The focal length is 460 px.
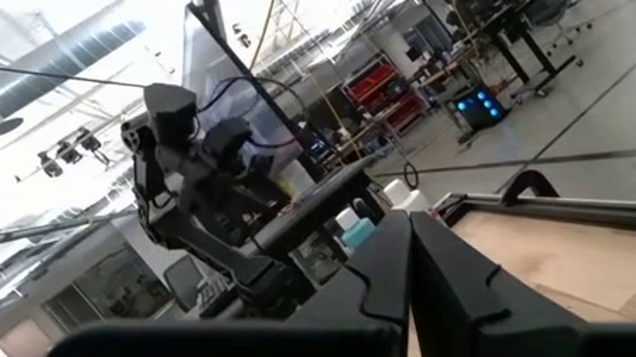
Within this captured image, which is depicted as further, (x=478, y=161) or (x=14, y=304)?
(x=14, y=304)

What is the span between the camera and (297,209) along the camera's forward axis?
50.69 inches

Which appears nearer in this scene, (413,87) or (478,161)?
(478,161)

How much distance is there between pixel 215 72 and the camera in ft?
3.876

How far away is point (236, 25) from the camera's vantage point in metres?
4.448

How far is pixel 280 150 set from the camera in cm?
117.8

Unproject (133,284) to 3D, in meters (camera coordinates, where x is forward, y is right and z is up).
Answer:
(5.133, -1.934, -1.121)

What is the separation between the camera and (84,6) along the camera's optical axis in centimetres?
375.6

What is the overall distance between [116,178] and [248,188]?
4659 millimetres

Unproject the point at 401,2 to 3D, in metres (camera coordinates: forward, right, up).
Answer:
(4.894, 0.928, 1.962)

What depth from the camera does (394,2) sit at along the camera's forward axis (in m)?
4.887

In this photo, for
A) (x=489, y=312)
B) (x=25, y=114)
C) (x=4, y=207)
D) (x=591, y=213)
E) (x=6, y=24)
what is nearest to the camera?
(x=489, y=312)

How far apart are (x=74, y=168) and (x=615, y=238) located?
515.5 centimetres

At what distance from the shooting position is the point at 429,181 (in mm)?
4744

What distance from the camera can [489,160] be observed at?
4012 millimetres

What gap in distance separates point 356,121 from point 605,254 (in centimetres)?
472.5

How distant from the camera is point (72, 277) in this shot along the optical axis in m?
5.029

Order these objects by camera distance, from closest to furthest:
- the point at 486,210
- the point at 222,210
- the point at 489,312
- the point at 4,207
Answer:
the point at 489,312 < the point at 222,210 < the point at 486,210 < the point at 4,207

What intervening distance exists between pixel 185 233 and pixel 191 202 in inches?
8.92

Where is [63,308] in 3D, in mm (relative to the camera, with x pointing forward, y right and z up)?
(5051, -2591, -1329)

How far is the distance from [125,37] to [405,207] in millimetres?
4060

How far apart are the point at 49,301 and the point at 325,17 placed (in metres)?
4.087

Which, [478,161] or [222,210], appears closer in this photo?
[222,210]
